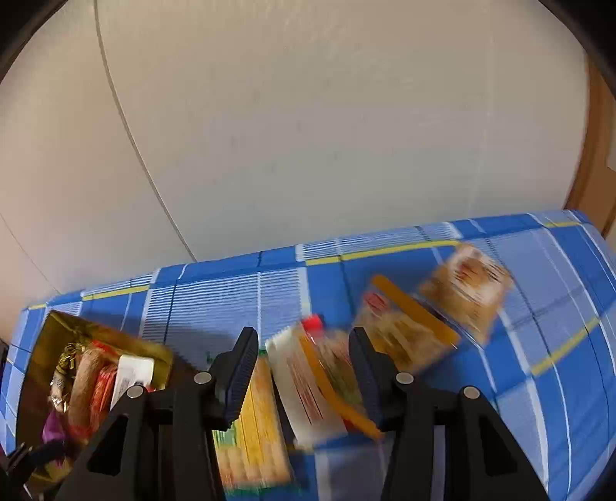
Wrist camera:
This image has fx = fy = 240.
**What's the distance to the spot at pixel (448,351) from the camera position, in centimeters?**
That's 14.7 cm.

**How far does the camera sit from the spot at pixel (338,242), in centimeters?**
Roughly 23.5 cm from the viewpoint.

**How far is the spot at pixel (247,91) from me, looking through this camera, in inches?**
Looks like 6.2 in.

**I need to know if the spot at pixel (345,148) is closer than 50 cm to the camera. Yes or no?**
yes

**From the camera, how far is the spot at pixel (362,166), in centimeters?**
Approximately 22.3 cm.

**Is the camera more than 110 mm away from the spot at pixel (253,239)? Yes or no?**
yes

